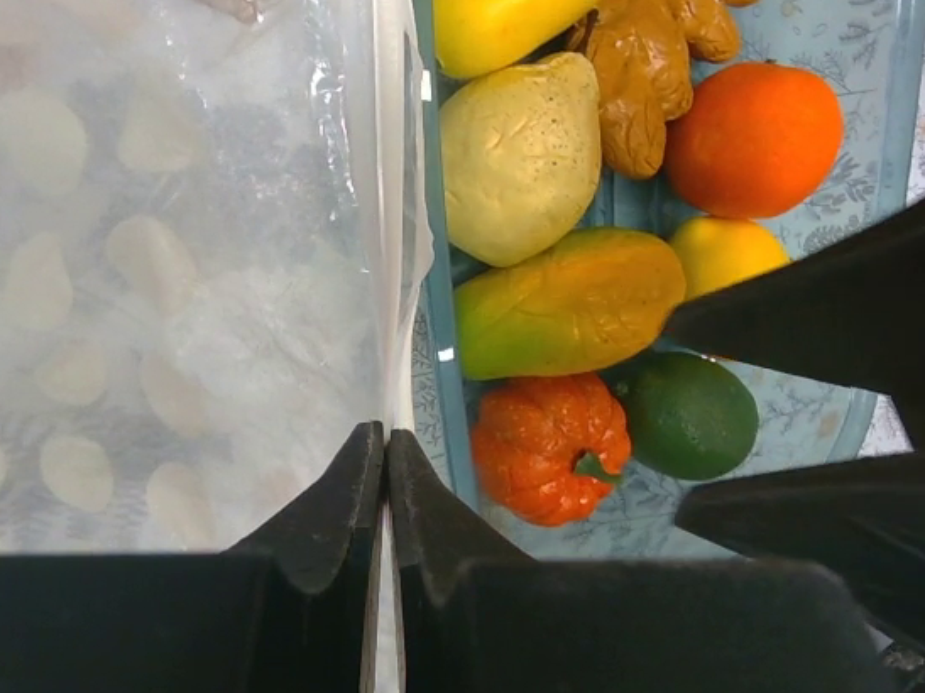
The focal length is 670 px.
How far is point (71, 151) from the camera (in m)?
0.252
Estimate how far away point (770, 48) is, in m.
0.362
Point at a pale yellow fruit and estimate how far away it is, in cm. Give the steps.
Position in the image: (523, 156)
Edge pixels: (517, 67), (527, 258)
Size in pixels = sqrt((527 - 517)**2 + (258 - 67)**2) = 191 px
Real size ~ 7.3 cm
Depth = focal length * real size / size in pixels = 670 * 7.3 / 191 = 25.6 cm
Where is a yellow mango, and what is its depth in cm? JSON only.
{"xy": [503, 0], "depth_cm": 24.0}
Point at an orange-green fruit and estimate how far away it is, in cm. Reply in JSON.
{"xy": [582, 305], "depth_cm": 27.7}
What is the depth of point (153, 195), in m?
0.267
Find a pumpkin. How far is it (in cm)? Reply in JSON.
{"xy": [548, 435], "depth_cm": 30.7}
